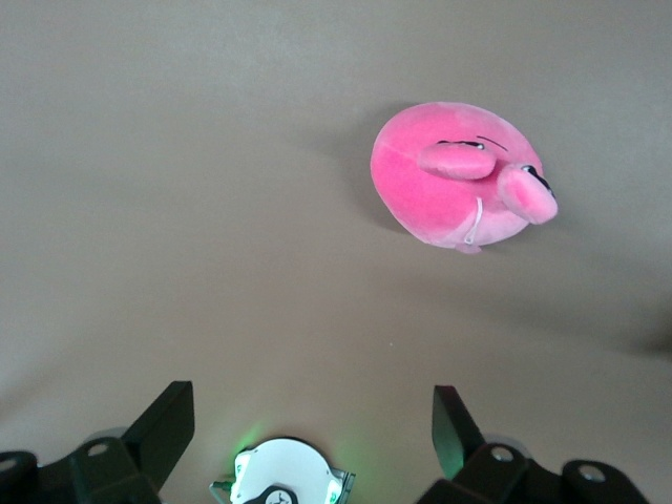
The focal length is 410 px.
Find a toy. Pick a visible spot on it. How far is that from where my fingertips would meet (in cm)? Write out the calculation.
Where the fingertips would meet: at (313, 410), depth ≈ 16.4 cm
Toy: at (456, 173), depth ≈ 32.7 cm
Forward = object depth - fingertip depth = 32.7 - 16.4 = 16.3 cm
Right of the fingertips ≈ 10.5 cm
Down from the fingertips ≈ -12.9 cm
Straight-line distance = sqrt(forward^2 + right^2 + down^2) = sqrt(16.3^2 + 10.5^2 + (-12.9)^2) = 23.3 cm
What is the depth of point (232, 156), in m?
0.533
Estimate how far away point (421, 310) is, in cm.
56.2
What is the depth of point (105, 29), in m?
0.506
